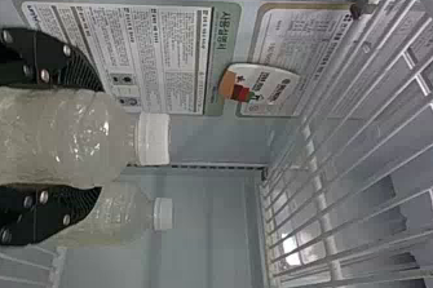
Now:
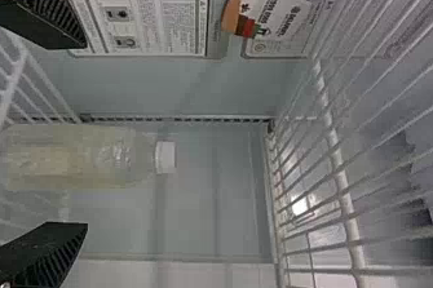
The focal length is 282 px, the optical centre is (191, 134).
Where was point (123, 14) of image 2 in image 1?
[127, 80]
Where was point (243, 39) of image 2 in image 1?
[238, 102]
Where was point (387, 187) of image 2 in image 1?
[376, 236]
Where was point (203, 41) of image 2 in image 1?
[201, 103]
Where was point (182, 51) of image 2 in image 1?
[181, 109]
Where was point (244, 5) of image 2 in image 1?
[240, 77]
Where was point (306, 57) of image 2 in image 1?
[297, 117]
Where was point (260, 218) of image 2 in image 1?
[254, 267]
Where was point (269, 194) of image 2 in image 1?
[263, 241]
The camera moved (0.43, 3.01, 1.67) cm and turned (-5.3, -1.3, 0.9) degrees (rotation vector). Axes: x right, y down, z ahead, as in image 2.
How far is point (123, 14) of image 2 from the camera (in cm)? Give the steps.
In image 1: (127, 80)
Lens distortion: small
Corrected for the turn = (127, 80) rotated by (5.3, 1.3, -0.9) degrees = (131, 54)
Parallax in y = 54 - 14 = 40 px
Pixels from centre = 54 - 134 = -80 px
Depth = (focal length * move down - pixels from centre * move ahead) / parallax = (282 * 3.01 - (-80) * 1.67) / 40 = (848.82 - (-133.6)) / 40 = 982.42 / 40 = 24.6 cm
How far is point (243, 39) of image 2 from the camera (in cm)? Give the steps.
In image 1: (238, 102)
Lens distortion: small
Corrected for the turn = (238, 102) rotated by (5.3, 1.3, -0.9) degrees = (245, 74)
Parallax in y = 74 - 39 = 35 px
Pixels from centre = 74 - 134 = -60 px
Depth = (focal length * move down - pixels from centre * move ahead) / parallax = (282 * 3.01 - (-60) * 1.67) / 35 = (848.82 - (-100.2)) / 35 = 949.02 / 35 = 27.1 cm
